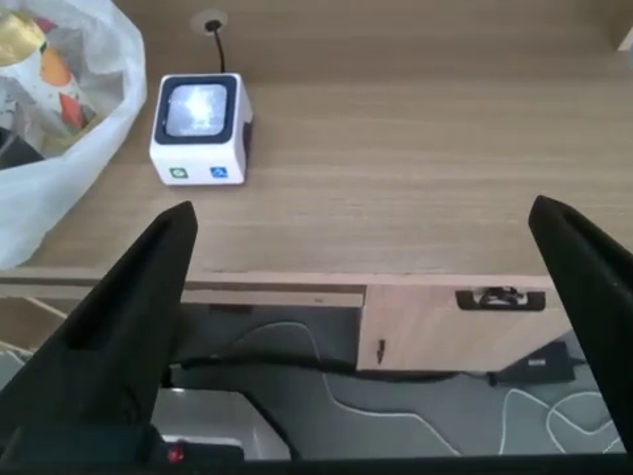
nearest to cam (pixel (82,110)|pixel (301,58)):
Pixel (82,110)
pixel (301,58) → pixel (434,28) length:
198mm
greater camera distance (pixel (152,173), pixel (551,445)):
Pixel (551,445)
range delta pixel (288,393) minus pixel (434,28):
464mm
lens-to-pixel (74,236) distance:
477mm
direct distance pixel (82,110)–pixel (74,236):
155mm
